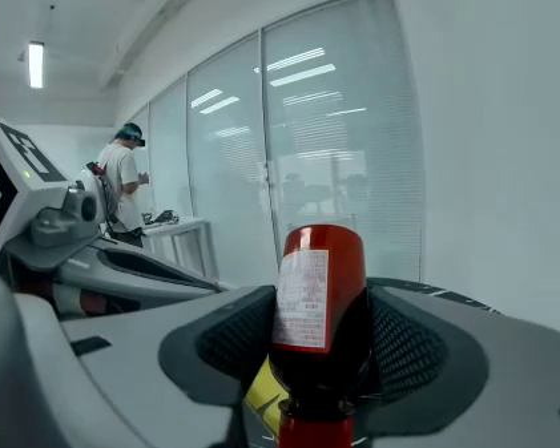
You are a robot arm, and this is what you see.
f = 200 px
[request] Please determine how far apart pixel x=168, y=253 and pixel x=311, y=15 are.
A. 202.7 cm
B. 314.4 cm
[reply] B
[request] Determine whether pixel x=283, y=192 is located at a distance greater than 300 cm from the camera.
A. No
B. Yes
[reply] A
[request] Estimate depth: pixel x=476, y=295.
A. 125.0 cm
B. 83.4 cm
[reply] B
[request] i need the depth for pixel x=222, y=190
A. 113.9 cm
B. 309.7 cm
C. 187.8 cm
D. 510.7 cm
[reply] C
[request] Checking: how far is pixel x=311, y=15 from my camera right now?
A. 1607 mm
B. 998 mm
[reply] B
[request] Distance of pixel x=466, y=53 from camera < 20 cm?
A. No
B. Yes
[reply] A
